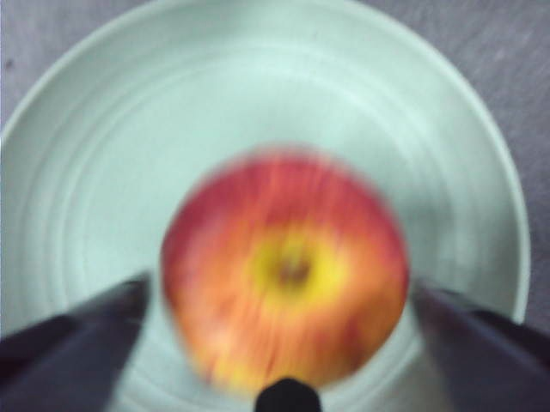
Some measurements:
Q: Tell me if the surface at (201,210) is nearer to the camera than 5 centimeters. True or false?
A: False
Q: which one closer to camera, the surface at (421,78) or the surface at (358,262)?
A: surface at (358,262)
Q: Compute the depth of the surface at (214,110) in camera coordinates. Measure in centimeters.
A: 18.2
